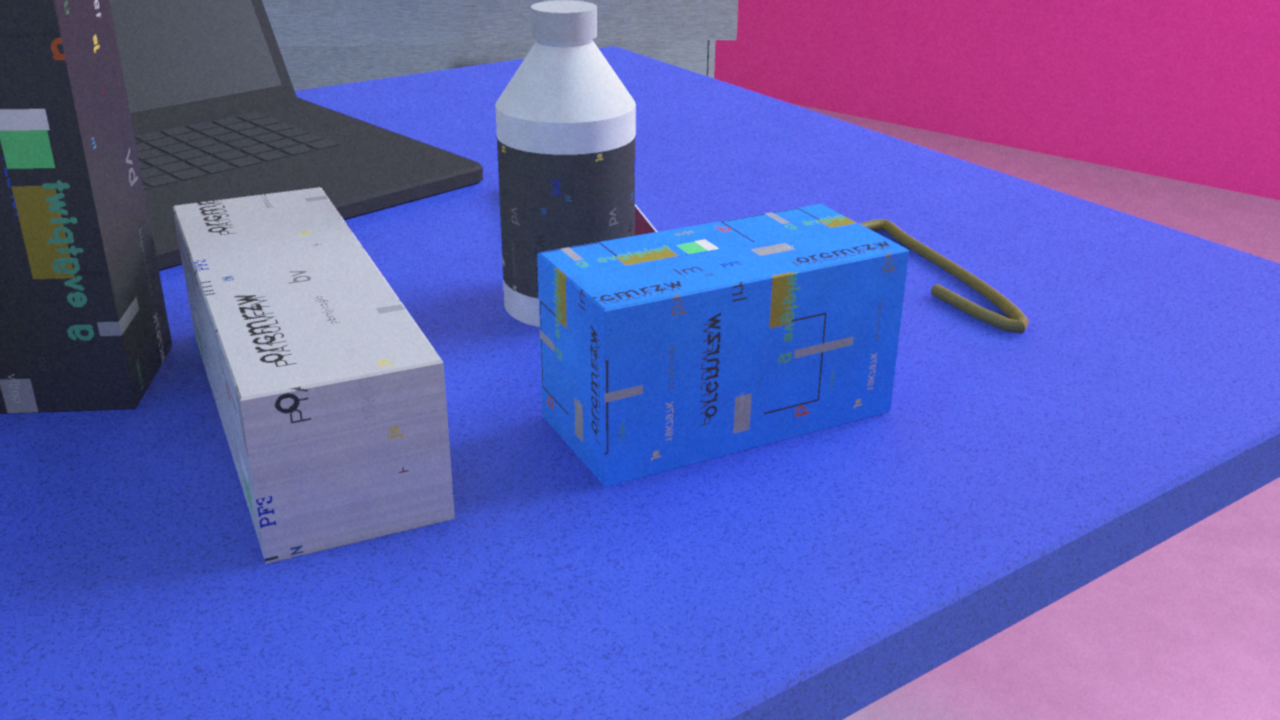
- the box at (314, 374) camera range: 40.1 centimeters
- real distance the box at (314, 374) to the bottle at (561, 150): 19.0 centimeters
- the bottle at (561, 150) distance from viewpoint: 54.6 centimeters
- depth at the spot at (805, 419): 49.3 centimeters
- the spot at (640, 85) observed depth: 101.8 centimeters
